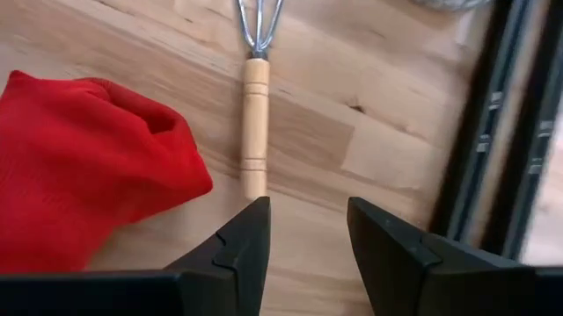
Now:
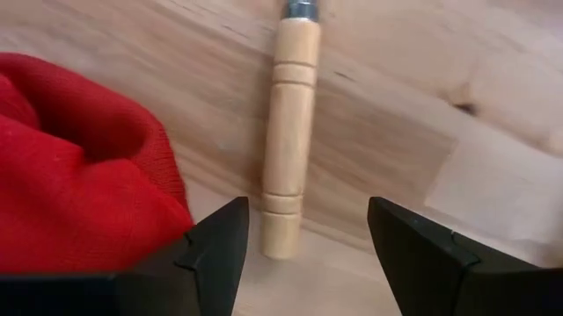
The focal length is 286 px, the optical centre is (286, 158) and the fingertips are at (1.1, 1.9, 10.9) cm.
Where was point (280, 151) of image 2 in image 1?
[250, 134]
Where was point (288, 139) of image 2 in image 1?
[255, 126]
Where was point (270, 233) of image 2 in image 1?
[248, 182]
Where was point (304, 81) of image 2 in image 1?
[263, 92]
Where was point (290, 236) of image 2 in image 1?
[261, 184]
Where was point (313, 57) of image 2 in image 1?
[267, 80]
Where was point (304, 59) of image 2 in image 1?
[262, 80]
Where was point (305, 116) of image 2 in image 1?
[265, 113]
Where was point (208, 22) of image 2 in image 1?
[203, 62]
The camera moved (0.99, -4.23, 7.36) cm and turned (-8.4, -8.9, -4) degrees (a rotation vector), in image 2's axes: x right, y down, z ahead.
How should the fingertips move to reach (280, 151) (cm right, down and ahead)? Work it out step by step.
Match in image 1: (250, 134)
Lens distortion: small
Without the rotation = (250, 134) rotated by (8.4, 8.9, 4) degrees = (298, 90)
Disparity in y = 90 − 151 = -61 px
Pixels from centre = 90 − 158 = -68 px
Depth = (focal length × move down − pixels from centre × move ahead) ÷ disparity = (286 × (-4.23) − (-68) × 7.36) ÷ (-61) = (-1209.78 − (-500.48)) ÷ (-61) = -709.3 ÷ (-61) = 11.6 cm
Right of the camera = (x − centre x) × depth ÷ focal length = (280 − 286) × 11.6 ÷ 286 = -0.2 cm
Down from the camera = (y − centre y) × depth ÷ focal length = (151 − 158) × 11.6 ÷ 286 = -0.3 cm
Offset = (right, down, depth) − fingertips = (-0.2, -0.3, 11.6) − (1.1, 1.9, 10.9) = (-1.3, -2.2, 0.7) cm
Between the fingers? maybe
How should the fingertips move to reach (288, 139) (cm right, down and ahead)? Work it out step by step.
Match in image 1: (255, 126)
Lens distortion: small
Without the rotation = (255, 126) rotated by (8.4, 8.9, 4) degrees = (303, 82)
Disparity in y = 82 − 139 = -57 px
Pixels from centre = 82 − 158 = -76 px
Depth = (focal length × move down − pixels from centre × move ahead) ÷ disparity = (286 × (-4.23) − (-76) × 7.36) ÷ (-57) = (-1209.78 − (-559.36)) ÷ (-57) = -650.42 ÷ (-57) = 11.4 cm
Right of the camera = (x − centre x) × depth ÷ focal length = (288 − 286) × 11.4 ÷ 286 = 0.1 cm
Down from the camera = (y − centre y) × depth ÷ focal length = (139 − 158) × 11.4 ÷ 286 = -0.8 cm
Offset = (right, down, depth) − fingertips = (0.1, -0.8, 11.4) − (1.1, 1.9, 10.9) = (-1.0, -2.7, 0.5) cm
Between the fingers? no
